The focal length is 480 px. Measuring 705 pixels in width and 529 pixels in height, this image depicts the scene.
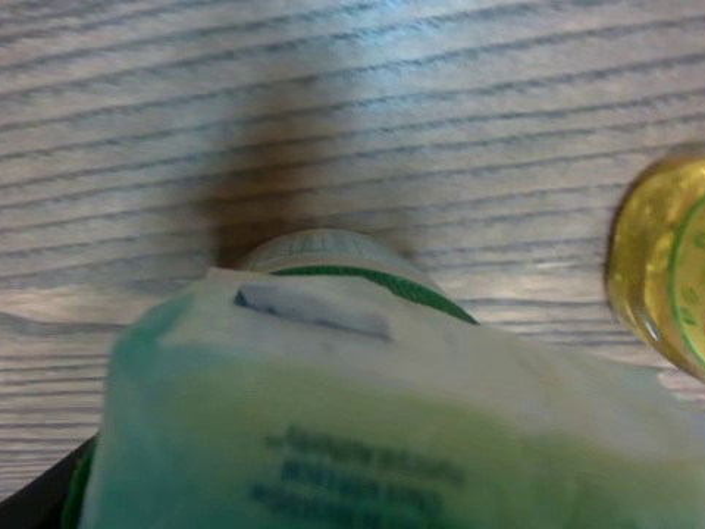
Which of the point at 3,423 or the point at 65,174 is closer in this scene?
the point at 65,174

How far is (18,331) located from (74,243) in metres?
0.035

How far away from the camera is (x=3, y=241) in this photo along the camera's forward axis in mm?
132

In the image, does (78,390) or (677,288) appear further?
(78,390)

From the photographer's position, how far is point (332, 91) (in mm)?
129

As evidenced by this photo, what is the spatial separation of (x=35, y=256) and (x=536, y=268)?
0.151 metres

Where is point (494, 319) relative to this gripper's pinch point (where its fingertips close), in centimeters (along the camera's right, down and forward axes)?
(5.1, -1.6, 6.0)

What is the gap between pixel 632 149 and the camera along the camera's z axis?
5.63 inches

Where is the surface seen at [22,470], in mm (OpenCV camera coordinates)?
(-112, 70, 155)

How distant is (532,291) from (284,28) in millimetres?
107

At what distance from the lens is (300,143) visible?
132 mm

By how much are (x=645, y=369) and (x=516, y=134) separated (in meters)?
0.095

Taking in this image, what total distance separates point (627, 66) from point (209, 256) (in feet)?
0.427

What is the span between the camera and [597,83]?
13.6 centimetres

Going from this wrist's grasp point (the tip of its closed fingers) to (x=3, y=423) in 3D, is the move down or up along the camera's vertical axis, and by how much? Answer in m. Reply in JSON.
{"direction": "down", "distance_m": 0.018}

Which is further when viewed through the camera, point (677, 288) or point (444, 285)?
point (444, 285)

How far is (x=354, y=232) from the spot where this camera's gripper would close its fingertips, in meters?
0.063

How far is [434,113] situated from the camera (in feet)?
0.439

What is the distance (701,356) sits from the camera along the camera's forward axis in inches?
4.90

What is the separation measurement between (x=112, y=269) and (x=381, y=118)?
0.090m

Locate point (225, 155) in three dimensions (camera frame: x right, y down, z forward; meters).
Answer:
(-0.035, -0.030, 0.131)

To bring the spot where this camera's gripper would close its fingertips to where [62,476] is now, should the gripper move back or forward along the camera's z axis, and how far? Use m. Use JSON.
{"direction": "back", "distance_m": 0.032}

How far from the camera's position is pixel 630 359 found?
0.166 m

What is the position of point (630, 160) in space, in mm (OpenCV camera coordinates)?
(82, -31, 144)

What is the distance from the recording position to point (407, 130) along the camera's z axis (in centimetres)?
13.4
